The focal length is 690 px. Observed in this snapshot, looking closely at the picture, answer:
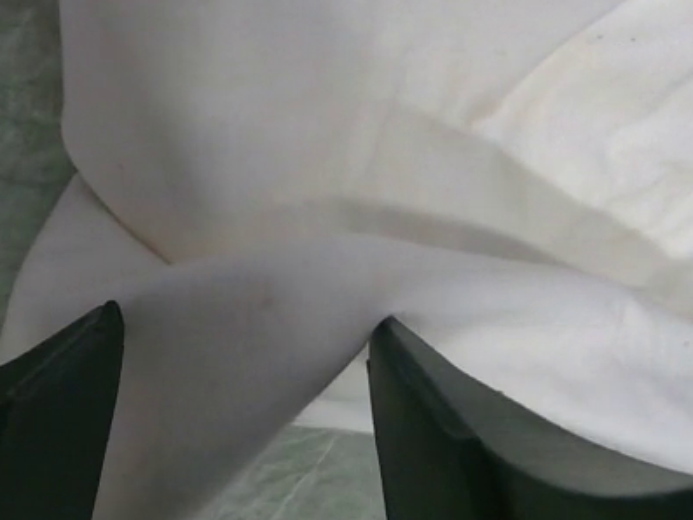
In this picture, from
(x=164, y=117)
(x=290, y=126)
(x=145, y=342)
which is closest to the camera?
(x=145, y=342)

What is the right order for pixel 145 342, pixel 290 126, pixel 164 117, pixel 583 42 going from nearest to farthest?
pixel 145 342, pixel 164 117, pixel 290 126, pixel 583 42

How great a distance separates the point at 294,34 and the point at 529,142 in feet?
0.337

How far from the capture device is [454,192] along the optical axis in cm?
25.1

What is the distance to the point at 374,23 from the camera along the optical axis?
8.14 inches

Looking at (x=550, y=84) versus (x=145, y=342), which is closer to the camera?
(x=145, y=342)

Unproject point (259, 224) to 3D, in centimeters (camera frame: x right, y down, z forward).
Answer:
(-2.8, -1.1, 21.4)

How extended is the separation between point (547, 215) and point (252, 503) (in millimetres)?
168

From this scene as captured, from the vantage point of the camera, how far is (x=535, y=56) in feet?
0.786

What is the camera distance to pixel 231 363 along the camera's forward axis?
16.8cm

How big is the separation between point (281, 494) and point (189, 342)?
152 millimetres

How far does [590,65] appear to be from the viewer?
0.819 ft

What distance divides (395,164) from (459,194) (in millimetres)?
31

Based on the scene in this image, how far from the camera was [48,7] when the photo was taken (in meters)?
0.167

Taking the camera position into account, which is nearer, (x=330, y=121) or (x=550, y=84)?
(x=330, y=121)

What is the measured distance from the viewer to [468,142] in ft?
0.799

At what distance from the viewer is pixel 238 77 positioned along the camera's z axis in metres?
0.192

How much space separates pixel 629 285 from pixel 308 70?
0.184m

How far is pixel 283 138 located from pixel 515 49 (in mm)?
88

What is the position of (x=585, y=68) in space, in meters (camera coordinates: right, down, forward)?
(0.084, -0.068, 0.250)

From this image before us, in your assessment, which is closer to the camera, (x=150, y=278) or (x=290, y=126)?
(x=150, y=278)

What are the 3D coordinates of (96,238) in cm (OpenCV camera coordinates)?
(-7.0, -0.6, 18.5)

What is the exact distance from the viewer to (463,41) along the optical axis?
22.5 cm
